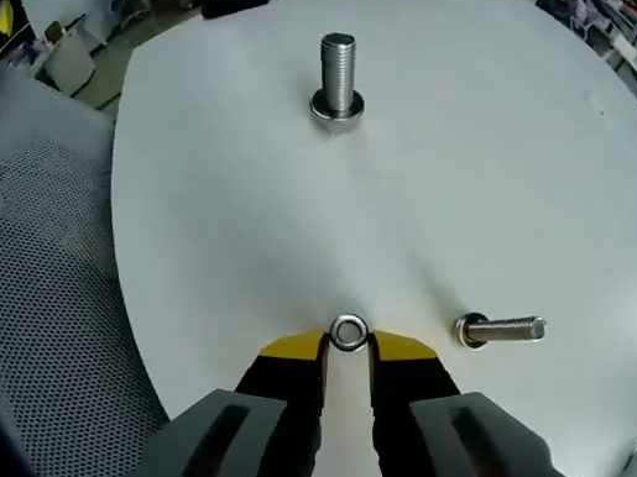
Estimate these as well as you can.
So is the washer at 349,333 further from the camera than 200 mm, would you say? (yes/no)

no

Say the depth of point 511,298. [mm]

It's 125 mm away.

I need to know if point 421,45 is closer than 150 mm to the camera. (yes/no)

no

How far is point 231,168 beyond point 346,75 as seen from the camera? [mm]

It's 33 mm farther away.

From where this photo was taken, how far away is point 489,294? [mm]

128 mm or so.

